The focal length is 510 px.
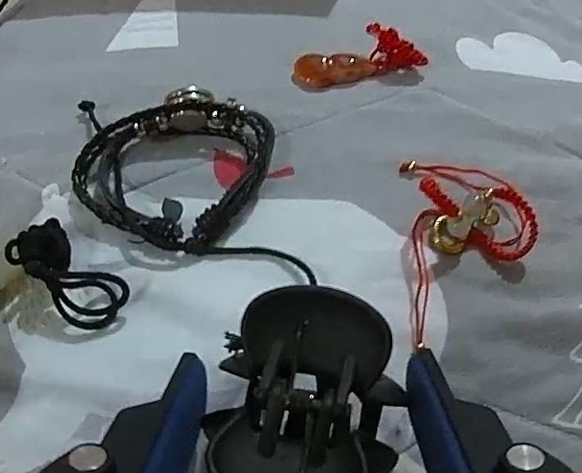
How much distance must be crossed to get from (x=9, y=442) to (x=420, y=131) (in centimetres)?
18.3

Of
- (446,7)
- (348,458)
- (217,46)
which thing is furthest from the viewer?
(446,7)

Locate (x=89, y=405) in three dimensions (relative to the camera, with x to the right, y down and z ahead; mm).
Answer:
(-60, 50, 136)

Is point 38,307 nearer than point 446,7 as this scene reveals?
Yes

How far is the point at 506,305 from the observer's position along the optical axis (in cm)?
15.4

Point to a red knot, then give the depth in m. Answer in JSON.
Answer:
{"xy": [394, 50], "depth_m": 0.204}

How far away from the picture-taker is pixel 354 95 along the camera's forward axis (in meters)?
0.201

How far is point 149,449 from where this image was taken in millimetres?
77

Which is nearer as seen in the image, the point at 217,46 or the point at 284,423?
the point at 284,423

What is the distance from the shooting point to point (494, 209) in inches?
6.69

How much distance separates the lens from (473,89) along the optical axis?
205 mm

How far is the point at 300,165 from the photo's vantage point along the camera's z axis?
0.182 metres

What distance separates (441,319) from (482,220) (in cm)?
4.1

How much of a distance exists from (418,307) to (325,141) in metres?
0.072

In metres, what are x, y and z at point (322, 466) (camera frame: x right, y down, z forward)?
(0.006, 0.042, 0.086)

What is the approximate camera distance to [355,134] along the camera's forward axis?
0.190 metres

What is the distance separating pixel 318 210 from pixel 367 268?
27 mm

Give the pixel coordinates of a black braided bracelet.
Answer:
(179, 166)

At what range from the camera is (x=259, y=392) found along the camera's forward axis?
90 millimetres
